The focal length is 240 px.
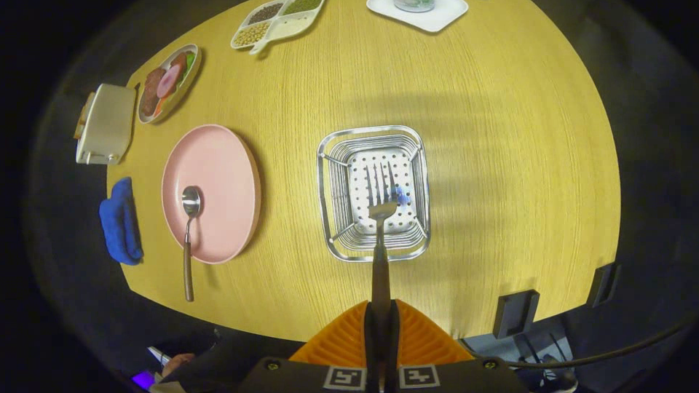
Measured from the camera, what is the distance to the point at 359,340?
9.1 cm

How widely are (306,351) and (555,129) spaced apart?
35.2cm

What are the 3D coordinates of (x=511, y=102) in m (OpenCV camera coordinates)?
(0.189, -0.135, 0.211)

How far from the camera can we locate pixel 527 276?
0.680ft

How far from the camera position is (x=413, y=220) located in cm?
23.5

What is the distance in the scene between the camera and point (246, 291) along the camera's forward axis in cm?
28.6

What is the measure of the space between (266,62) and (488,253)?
419 mm

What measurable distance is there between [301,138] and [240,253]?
190mm

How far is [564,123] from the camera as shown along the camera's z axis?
0.192 metres

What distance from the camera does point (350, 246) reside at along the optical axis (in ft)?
0.834

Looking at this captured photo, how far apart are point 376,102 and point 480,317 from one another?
12.75 inches

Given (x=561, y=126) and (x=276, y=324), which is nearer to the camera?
(x=561, y=126)

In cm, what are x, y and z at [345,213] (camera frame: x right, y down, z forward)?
(-0.4, 2.0, 24.6)

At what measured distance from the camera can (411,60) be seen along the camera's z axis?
23.6 cm

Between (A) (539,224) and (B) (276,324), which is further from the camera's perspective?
(B) (276,324)

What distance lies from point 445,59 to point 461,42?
49 mm

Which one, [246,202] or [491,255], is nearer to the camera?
[491,255]

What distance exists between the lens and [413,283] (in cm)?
23.8

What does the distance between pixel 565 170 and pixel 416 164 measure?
0.655 feet

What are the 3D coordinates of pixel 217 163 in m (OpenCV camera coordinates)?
(-0.187, -0.054, 0.287)

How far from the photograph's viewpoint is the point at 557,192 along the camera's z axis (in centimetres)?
20.1
